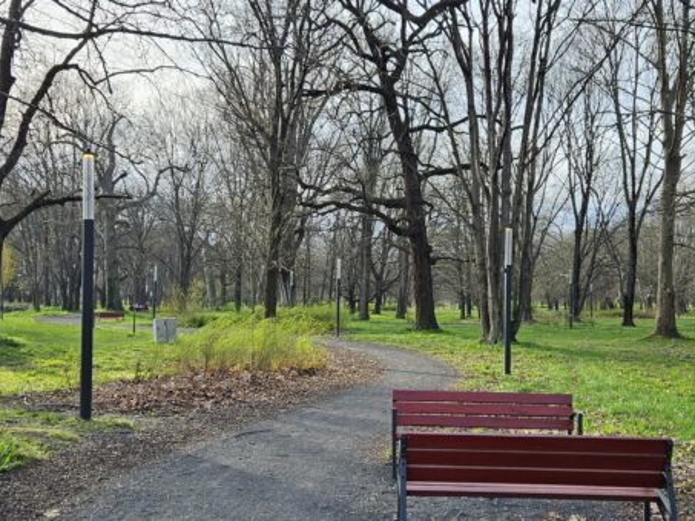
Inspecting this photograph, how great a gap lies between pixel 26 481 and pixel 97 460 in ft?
2.68

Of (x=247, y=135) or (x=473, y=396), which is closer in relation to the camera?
(x=473, y=396)

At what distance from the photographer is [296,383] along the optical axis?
472 inches

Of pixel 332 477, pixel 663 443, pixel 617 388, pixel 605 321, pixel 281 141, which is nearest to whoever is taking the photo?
pixel 663 443

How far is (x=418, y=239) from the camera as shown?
26.6m

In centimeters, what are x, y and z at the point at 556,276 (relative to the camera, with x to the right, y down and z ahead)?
(1969, 152, 6718)

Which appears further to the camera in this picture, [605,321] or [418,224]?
[605,321]

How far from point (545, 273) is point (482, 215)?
4875cm

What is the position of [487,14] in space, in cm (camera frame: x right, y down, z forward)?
(359, -632, 1833)

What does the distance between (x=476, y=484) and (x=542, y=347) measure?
1673 cm

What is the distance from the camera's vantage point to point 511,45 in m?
18.3

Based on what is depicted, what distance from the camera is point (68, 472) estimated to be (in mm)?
5990

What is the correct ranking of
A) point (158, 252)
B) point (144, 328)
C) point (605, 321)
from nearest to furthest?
point (144, 328) < point (605, 321) < point (158, 252)

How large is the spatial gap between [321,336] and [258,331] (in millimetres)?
12499

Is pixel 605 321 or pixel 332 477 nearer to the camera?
pixel 332 477

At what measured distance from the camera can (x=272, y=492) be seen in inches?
215

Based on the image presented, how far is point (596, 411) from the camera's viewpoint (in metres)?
8.91

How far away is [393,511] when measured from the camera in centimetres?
506

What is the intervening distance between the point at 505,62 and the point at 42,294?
2666 inches

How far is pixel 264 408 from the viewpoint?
373 inches

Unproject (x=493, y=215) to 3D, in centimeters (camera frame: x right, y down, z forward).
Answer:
(389, -121, 1905)

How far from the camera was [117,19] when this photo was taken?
695 centimetres

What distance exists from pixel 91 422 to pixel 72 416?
0.54m
